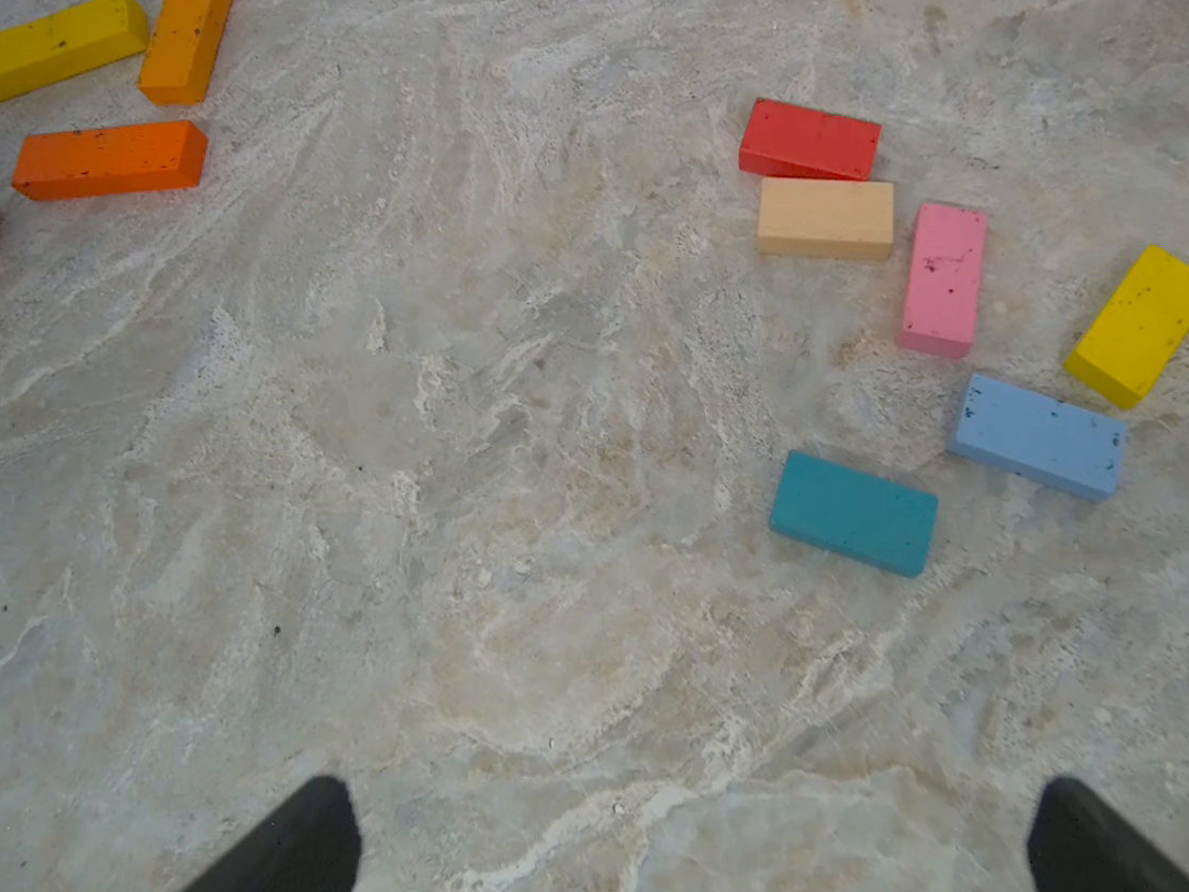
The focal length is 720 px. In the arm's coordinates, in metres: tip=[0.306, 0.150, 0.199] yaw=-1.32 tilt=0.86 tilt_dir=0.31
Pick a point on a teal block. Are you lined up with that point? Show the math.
Teal block: pixel (853, 509)
Where the gripper would land if lowered straight down: (738, 759)
Gap right in the image ≈ 0.045 m
Gap up in the image ≈ 0.084 m
Image right, in the arm's axes = (cos(yaw), sin(yaw)) = (cos(-1.32), sin(-1.32)) = (0.248, -0.969)
Image up, in the arm's axes = (-sin(yaw), cos(yaw)) = (0.969, 0.248)
Move = gap right × image right + gap up × image up = 0.045 × (0.248, -0.969) + 0.084 × (0.969, 0.248) = (0.093, -0.023) m
New position = tip + move = (0.306, 0.150) + (0.093, -0.023) = (0.399, 0.127) m
Length of the move = √(0.093² + (-0.023)²) = 0.096 m
Lined up (within 0.02 m)? 0.096 ≥ 0.02, so no
